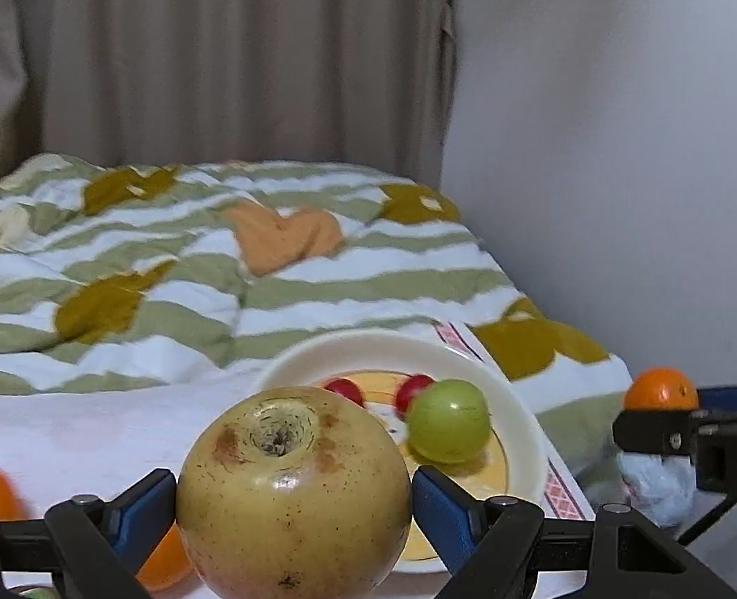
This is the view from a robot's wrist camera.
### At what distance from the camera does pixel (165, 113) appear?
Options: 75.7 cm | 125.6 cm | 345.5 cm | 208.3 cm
125.6 cm

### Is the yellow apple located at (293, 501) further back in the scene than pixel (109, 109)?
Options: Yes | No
No

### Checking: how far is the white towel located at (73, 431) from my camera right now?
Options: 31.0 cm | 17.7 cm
31.0 cm

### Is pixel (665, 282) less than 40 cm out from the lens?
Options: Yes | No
No

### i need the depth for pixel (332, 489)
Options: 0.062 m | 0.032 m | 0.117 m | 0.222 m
0.117 m

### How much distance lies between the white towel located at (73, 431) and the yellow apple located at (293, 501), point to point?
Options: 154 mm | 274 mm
274 mm

